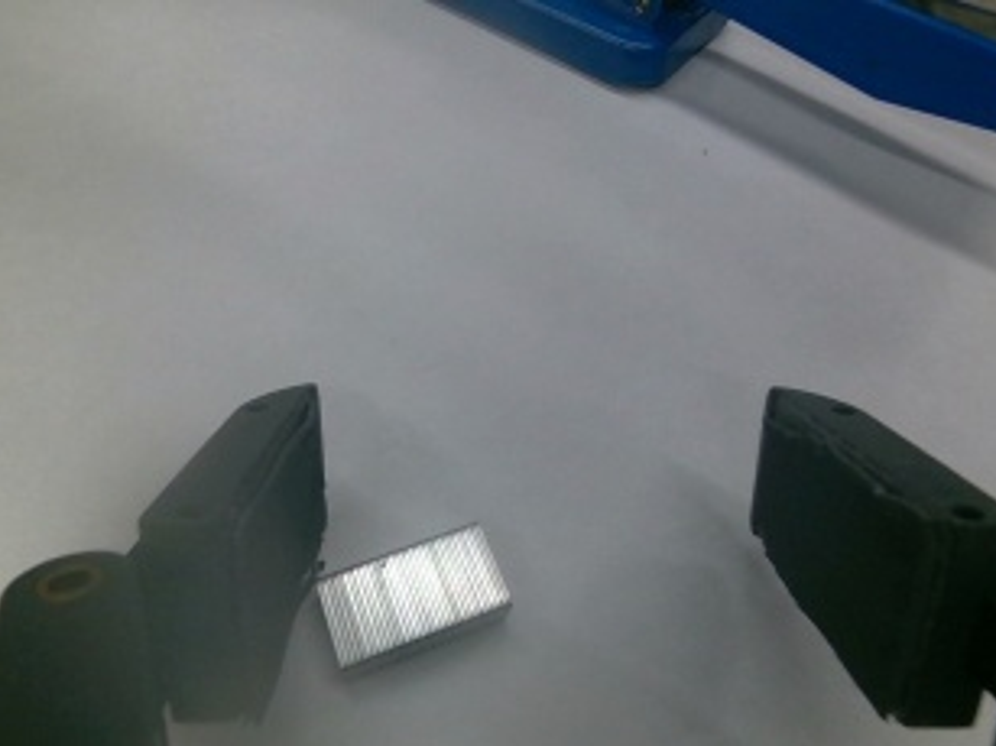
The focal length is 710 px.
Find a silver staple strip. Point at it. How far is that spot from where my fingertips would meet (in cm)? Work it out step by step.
Where the fingertips would meet: pixel (531, 429), depth ≈ 11.2 cm
Silver staple strip: pixel (423, 591), depth ≈ 9.7 cm
Ahead = object depth - fingertip depth = 9.7 - 11.2 = -1.5 cm
Right of the fingertips ≈ -1.6 cm
Down from the fingertips ≈ 2.2 cm
Distance = √(ahead² + right² + down²) = √((-1.5)² + (-1.6)² + 2.2²) = 3.1 cm
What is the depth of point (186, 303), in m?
0.125
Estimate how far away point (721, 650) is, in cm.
10.1
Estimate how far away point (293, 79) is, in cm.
15.9
